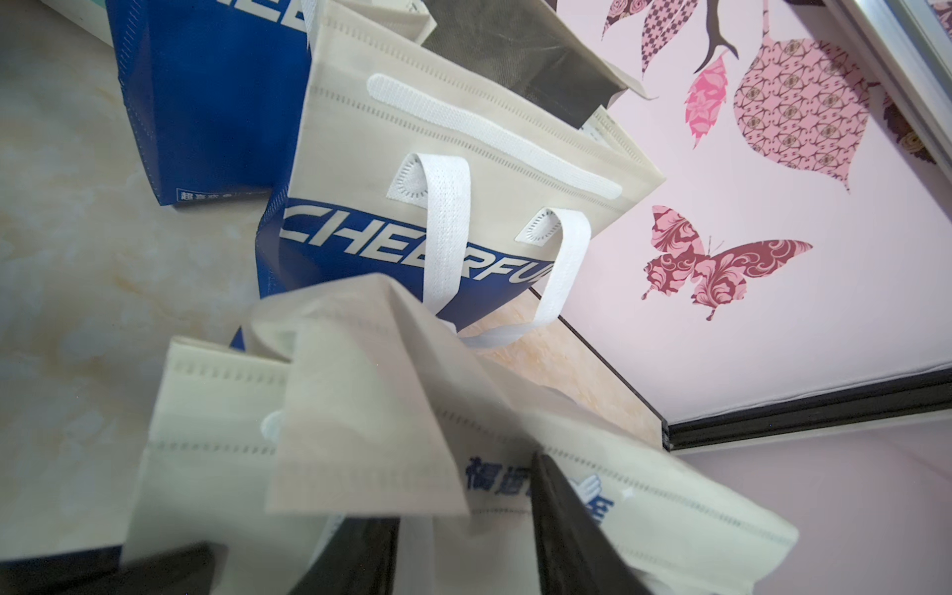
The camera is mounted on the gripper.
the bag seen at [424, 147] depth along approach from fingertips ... 10.3 centimeters
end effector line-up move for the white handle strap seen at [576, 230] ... 6.5 centimeters right, then 2.8 centimeters up
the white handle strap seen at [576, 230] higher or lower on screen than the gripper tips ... higher
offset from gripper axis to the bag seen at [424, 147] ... 2.0 centimeters left, then 7.2 centimeters up
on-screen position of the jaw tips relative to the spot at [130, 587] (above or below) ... above
